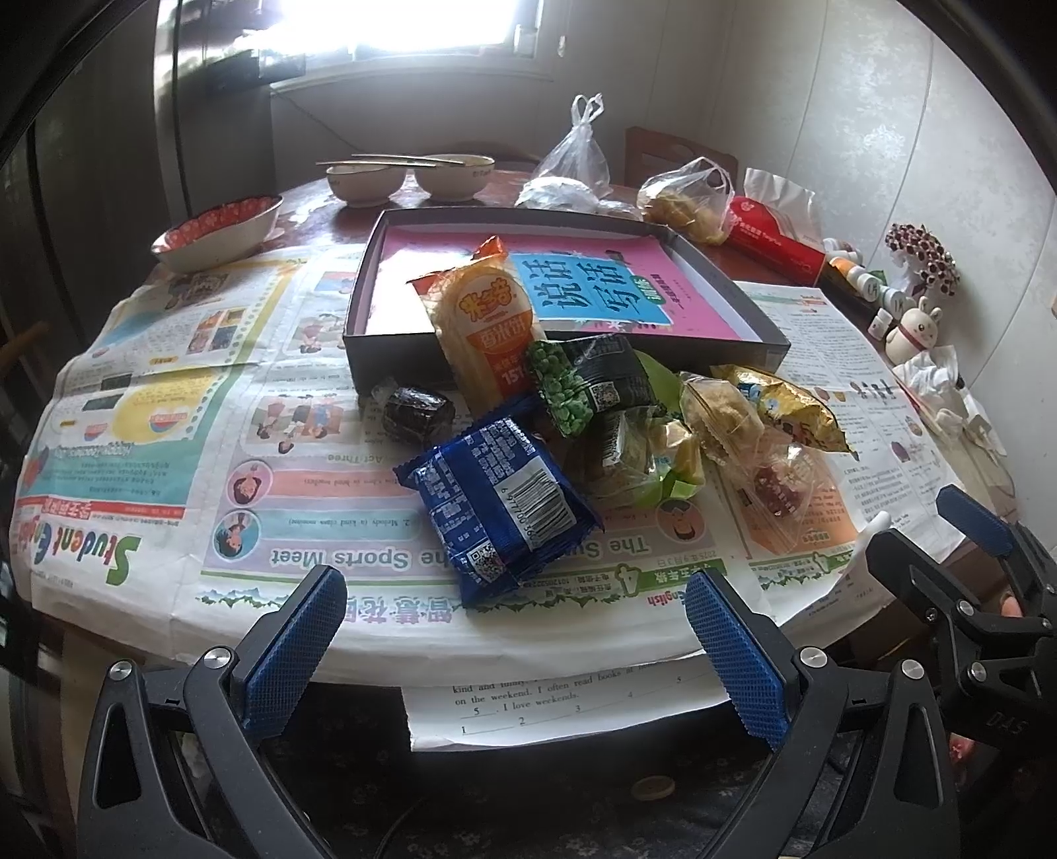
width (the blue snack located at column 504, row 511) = 0.05 metres.
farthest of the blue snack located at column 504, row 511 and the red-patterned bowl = The red-patterned bowl.
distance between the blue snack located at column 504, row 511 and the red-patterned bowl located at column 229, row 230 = 0.40 metres.
